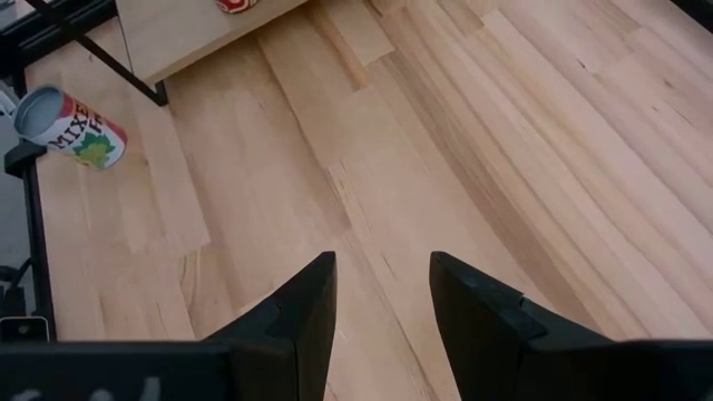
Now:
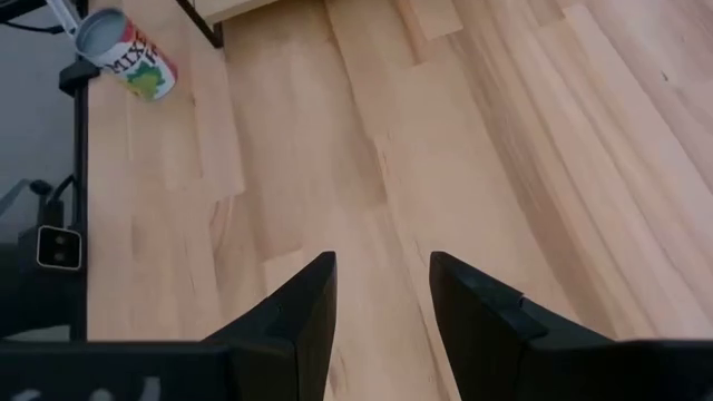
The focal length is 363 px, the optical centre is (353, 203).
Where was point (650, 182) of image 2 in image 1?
[590, 162]
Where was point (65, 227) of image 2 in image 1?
[28, 314]
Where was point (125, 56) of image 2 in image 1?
[68, 130]
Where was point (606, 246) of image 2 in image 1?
[563, 230]
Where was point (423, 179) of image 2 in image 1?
[382, 198]
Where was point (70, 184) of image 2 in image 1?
[29, 267]
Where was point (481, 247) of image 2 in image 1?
hidden
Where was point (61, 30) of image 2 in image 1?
[2, 113]
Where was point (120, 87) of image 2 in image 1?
[69, 160]
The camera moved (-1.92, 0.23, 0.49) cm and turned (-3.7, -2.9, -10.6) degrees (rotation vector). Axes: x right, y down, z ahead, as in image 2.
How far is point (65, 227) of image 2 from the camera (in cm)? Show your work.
Match in image 1: (28, 314)
Lens distortion: small
Without the rotation = (28, 314) rotated by (3.7, 2.9, 10.6) degrees = (51, 229)
Parallax in x = 51 - 65 = -14 px
Pixels from centre = 51 - 353 = -302 px
Depth = (focal length * move right - pixels from centre * move ahead) / parallax = (363 * (-1.92) - (-302) * 0.49) / (-14) = (-696.96 - (-147.98)) / (-14) = -548.98 / (-14) = 39.2 cm
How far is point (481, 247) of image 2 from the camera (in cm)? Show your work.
Match in image 1: hidden, so can't triangulate
Depth: about 31.9 cm
